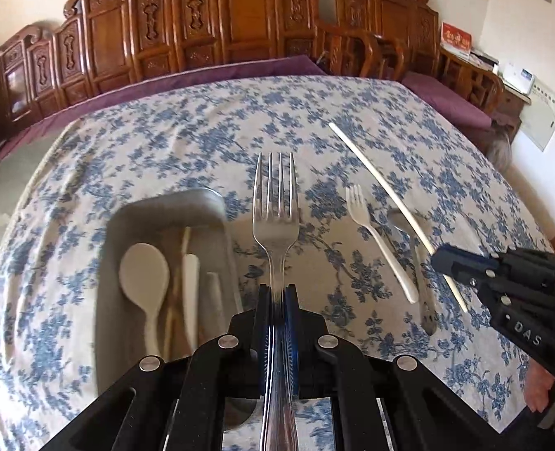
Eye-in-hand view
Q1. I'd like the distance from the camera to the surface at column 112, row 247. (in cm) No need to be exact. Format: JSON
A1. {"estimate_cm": 21}

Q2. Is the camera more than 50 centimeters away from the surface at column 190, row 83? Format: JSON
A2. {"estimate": true}

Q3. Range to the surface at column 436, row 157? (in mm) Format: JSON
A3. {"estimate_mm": 387}

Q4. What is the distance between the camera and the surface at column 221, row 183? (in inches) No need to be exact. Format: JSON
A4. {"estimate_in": 13}

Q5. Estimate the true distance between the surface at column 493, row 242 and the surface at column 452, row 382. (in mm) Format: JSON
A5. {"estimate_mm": 221}

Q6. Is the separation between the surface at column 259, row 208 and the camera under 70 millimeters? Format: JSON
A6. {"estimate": false}

